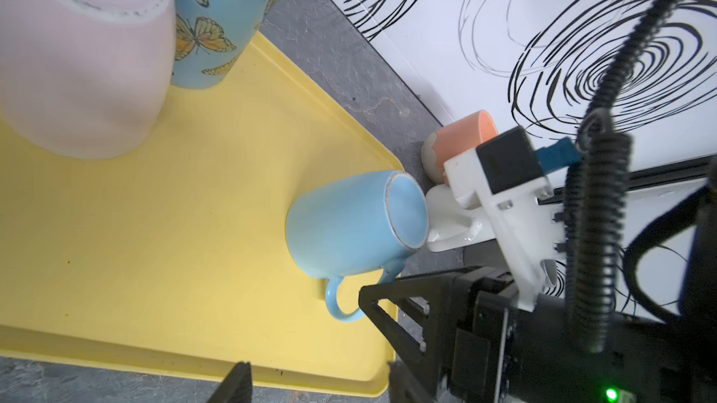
If the pale pink mug seen at (x=63, y=70) were pushed straight toward the butterfly-printed mug seen at (x=205, y=35), which way would it move from the camera's view, right or left?
right
To get the butterfly-printed mug seen at (x=205, y=35) closer to the gripper, should someone slide it right or left in the camera image?
right
In a 1x2 grid whose cells are indexed by increasing x, which cell contains the yellow plastic tray seen at (x=99, y=262), column 1 or column 0?
column 0
Would the butterfly-printed mug seen at (x=205, y=35) need a longer hook than the pale pink mug seen at (x=63, y=70) to pull it in to the camera?
yes
